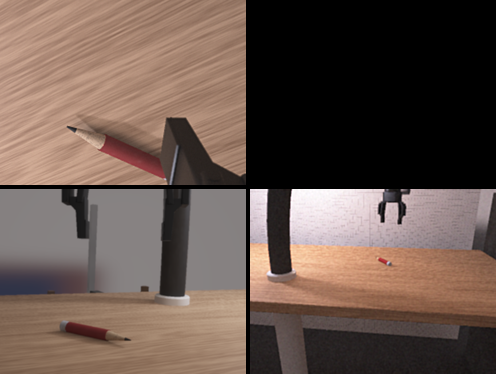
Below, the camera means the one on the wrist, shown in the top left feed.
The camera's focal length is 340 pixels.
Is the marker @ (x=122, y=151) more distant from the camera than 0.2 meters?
yep
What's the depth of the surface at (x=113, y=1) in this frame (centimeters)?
27.2 centimeters
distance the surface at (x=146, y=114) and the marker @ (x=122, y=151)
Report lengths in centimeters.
4.2 centimeters
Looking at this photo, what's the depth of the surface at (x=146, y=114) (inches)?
13.0 inches
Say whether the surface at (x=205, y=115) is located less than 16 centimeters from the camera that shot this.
nope
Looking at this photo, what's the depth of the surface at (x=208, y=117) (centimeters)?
33.7 centimeters
